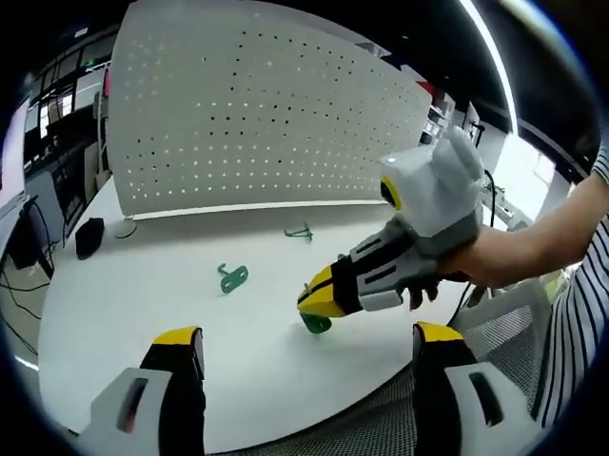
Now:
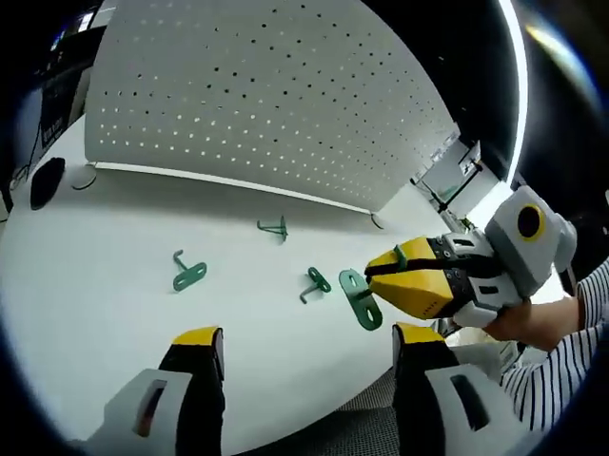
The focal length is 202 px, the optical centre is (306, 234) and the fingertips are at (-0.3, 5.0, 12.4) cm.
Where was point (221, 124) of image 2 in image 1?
[231, 161]
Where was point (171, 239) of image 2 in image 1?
[213, 258]
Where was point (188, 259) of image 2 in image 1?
[231, 269]
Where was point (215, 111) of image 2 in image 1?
[223, 151]
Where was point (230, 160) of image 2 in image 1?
[248, 187]
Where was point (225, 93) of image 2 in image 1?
[225, 135]
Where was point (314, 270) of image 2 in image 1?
[342, 256]
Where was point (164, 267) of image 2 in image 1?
[210, 278]
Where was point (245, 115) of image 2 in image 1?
[248, 148]
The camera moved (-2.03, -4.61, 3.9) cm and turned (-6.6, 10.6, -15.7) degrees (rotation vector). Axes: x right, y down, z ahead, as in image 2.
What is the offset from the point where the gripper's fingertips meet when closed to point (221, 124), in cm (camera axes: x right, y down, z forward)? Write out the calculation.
Same point in image 1: (231, 161)
Lens distortion: too large to triangulate
Depth ≈ 23.6 cm
Right of the camera ≈ -12.0 cm
Down from the camera ≈ -15.5 cm
Offset = (right, down, depth) - fingertips = (-12.0, -15.5, 23.6) - (-0.3, 5.0, 12.4) = (-11.7, -20.5, 11.2) cm
Between the fingers? no
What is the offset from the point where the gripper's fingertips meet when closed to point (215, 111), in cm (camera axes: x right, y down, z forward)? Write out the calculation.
Same point in image 1: (223, 151)
Lens distortion: too large to triangulate
Depth ≈ 21.7 cm
Right of the camera ≈ -12.3 cm
Down from the camera ≈ -16.7 cm
Offset = (right, down, depth) - fingertips = (-12.3, -16.7, 21.7) - (-0.3, 5.0, 12.4) = (-12.0, -21.7, 9.3) cm
Between the fingers? no
